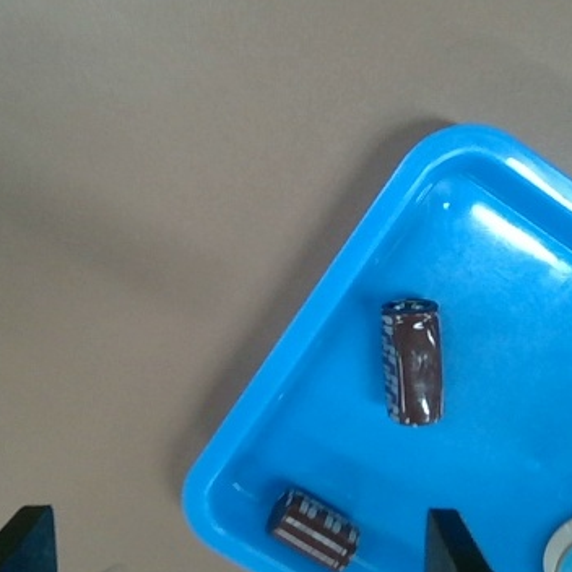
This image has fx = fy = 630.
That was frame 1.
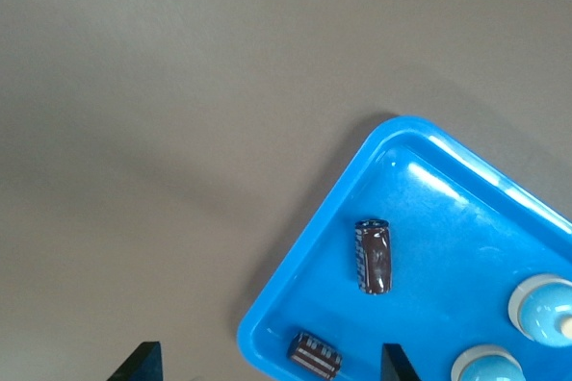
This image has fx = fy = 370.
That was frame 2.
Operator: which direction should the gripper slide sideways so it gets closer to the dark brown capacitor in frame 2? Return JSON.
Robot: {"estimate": "right"}
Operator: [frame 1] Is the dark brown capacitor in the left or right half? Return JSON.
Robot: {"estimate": "right"}
